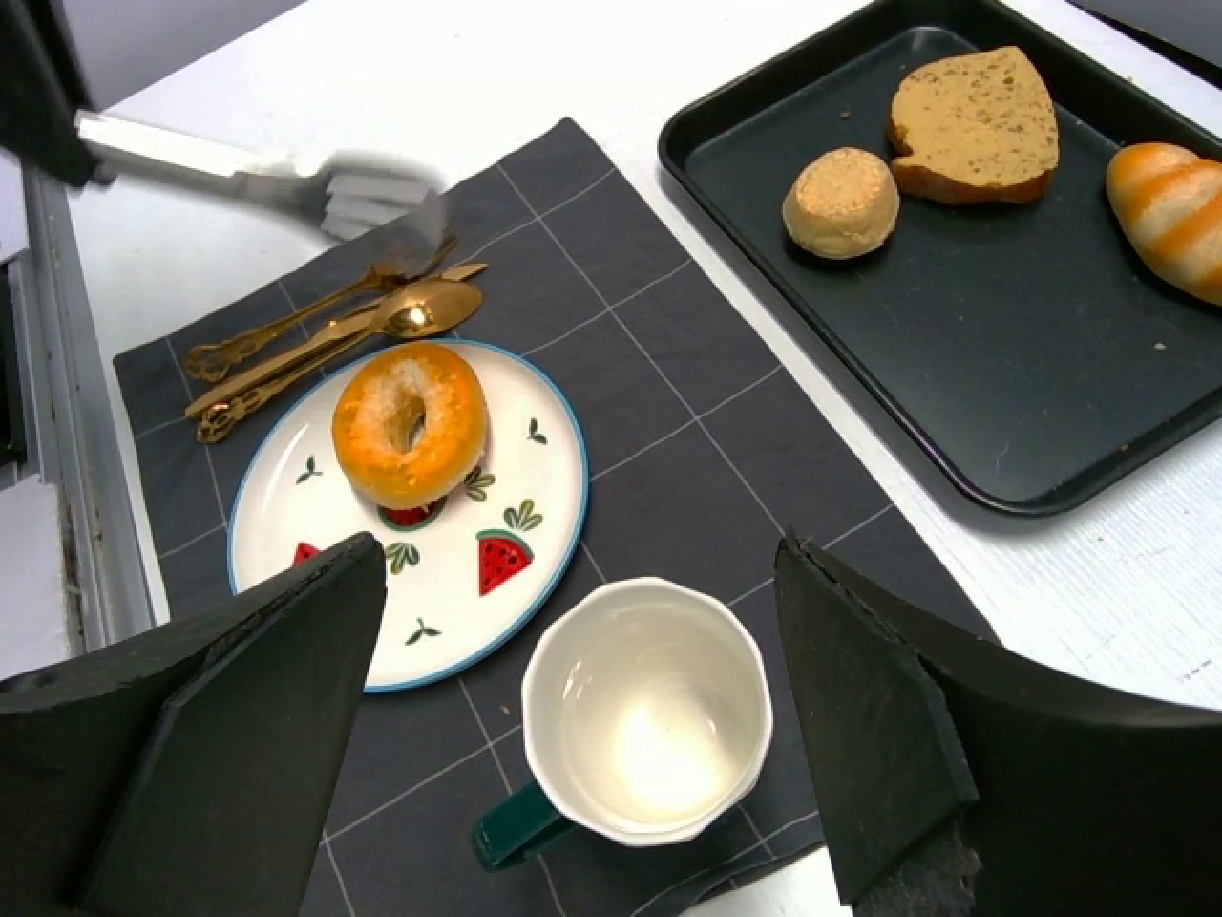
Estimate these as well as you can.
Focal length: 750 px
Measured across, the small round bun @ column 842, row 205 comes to 64 millimetres.
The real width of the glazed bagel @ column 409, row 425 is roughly 85 millimetres.
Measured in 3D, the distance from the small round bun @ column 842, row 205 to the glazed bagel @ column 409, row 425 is 269 millimetres.
